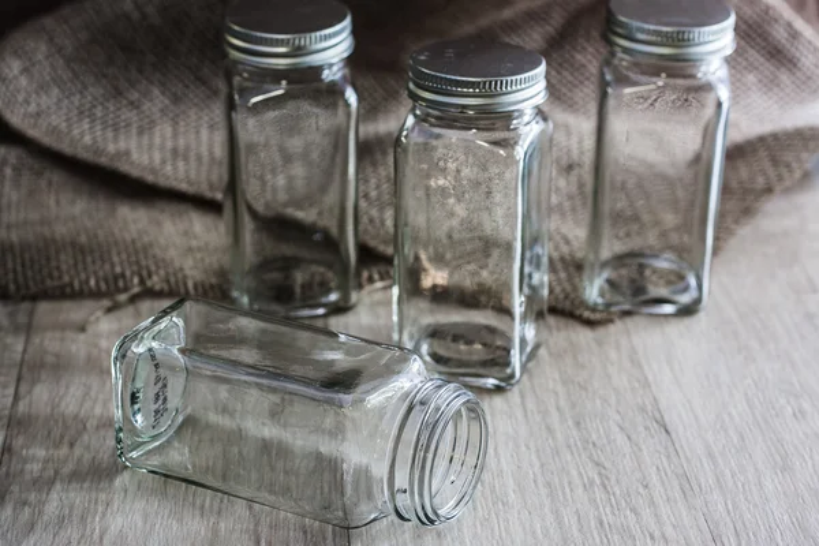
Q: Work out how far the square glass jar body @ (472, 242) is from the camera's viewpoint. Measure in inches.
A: 24.8 in
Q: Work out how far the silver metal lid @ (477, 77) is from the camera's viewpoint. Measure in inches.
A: 23.2 in
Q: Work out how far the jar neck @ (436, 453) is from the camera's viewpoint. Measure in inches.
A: 21.9 in
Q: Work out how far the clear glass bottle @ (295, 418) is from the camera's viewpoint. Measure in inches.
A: 22.7 in
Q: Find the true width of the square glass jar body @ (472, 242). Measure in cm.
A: 4.6 cm
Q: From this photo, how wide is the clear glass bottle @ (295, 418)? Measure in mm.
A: 52 mm
